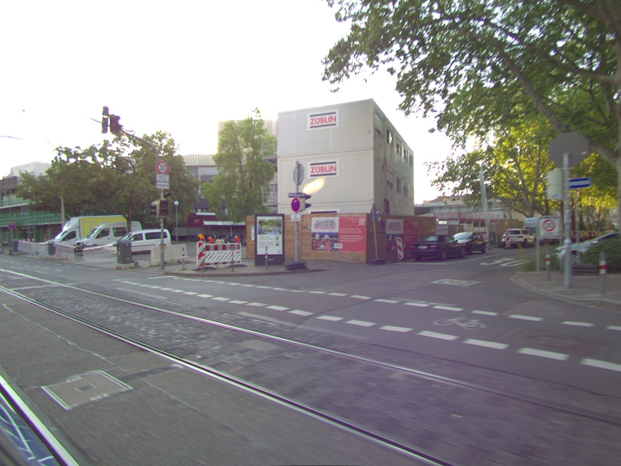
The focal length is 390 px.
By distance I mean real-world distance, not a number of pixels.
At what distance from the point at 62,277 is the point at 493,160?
49.9 m

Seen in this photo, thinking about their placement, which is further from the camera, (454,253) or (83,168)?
(83,168)

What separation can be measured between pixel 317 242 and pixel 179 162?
33.3m

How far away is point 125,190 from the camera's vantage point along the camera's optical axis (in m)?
29.6

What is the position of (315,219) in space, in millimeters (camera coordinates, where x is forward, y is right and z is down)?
(21051, 291, -736)

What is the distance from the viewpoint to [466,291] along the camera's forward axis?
9.56m

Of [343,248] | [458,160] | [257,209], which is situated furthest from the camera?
[458,160]

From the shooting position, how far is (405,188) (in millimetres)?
31119

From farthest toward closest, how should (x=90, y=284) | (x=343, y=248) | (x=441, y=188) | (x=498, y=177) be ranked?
(x=498, y=177) > (x=441, y=188) > (x=343, y=248) > (x=90, y=284)

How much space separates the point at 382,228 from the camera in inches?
795

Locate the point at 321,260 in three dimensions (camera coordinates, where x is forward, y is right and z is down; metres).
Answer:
(20.78, 0.64, 1.44)

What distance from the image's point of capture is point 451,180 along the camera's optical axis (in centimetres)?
4716

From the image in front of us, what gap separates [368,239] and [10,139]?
25.1 metres

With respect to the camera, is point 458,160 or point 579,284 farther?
point 458,160

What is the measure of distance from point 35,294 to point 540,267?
1539 centimetres

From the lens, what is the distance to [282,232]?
17.9 metres

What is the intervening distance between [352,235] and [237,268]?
6183mm

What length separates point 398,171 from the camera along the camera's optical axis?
28014 mm

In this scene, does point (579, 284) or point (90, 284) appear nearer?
point (579, 284)

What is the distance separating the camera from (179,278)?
1477 cm

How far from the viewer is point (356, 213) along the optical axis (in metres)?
19.5

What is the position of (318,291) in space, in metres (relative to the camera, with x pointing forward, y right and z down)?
(9.95, 0.23, 1.47)

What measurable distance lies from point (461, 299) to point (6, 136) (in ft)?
101
